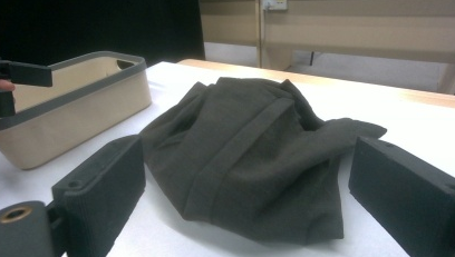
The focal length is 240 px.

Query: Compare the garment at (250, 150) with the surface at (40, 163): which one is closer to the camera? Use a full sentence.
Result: Comparing the garment at (250, 150) with the surface at (40, 163), the nearer to the camera is the garment at (250, 150).
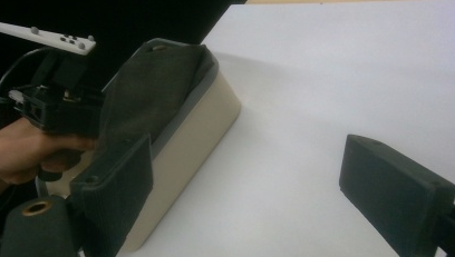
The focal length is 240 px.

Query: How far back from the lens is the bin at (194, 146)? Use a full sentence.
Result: The range from the camera to the bin at (194, 146) is 0.291m.
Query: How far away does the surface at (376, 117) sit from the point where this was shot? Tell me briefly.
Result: The camera depth at the surface at (376, 117) is 0.242m.
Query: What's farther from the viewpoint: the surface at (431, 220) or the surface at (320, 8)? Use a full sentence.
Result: Looking at the surface at (431, 220) and the surface at (320, 8), the one further back is the surface at (320, 8).
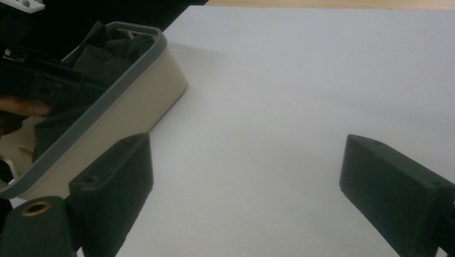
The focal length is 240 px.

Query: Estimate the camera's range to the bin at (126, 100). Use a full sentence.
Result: The bin at (126, 100) has a depth from the camera of 0.301m.
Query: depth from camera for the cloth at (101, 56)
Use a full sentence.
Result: The distance from the camera to the cloth at (101, 56) is 0.335m.
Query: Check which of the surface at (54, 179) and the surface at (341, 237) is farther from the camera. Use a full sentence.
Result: When the surface at (54, 179) and the surface at (341, 237) are compared by camera distance, the farther is the surface at (54, 179).
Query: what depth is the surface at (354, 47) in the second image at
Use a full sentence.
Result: The surface at (354, 47) in the second image has a depth from the camera of 0.298m.
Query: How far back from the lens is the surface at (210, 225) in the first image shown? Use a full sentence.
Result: The z-distance from the camera to the surface at (210, 225) in the first image shown is 0.249m.
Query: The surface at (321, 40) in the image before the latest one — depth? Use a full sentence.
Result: Along the camera's viewing axis, the surface at (321, 40) in the image before the latest one is 0.330m out.
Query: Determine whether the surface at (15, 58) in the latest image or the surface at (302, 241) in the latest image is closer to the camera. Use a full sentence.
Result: The surface at (15, 58) in the latest image and the surface at (302, 241) in the latest image differ in depth, and the closer of them is the surface at (302, 241) in the latest image.
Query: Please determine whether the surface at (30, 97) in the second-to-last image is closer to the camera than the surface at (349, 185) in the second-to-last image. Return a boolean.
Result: False
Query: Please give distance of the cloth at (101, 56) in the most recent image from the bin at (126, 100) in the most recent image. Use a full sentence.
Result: The direct distance between the cloth at (101, 56) in the most recent image and the bin at (126, 100) in the most recent image works out to 0.088m.
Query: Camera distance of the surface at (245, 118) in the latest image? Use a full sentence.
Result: The surface at (245, 118) in the latest image lies at roughly 0.301m from the camera.
